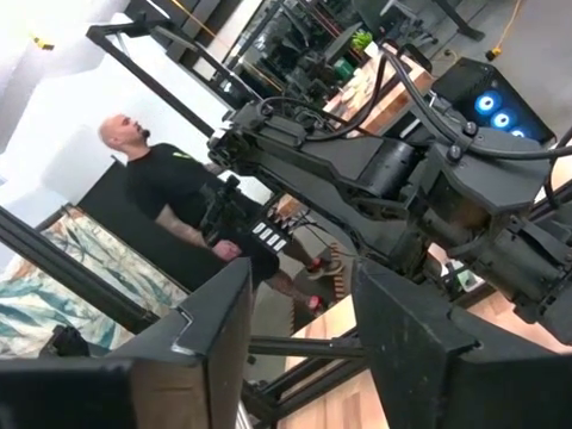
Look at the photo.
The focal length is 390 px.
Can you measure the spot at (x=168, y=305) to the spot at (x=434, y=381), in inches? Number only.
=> 126.8
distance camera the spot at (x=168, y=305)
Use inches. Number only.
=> 120.5
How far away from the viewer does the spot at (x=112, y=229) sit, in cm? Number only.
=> 315.3
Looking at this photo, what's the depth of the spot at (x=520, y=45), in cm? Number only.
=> 296.4
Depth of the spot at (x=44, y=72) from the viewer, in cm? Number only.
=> 332.1
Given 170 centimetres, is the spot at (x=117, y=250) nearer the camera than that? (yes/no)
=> No
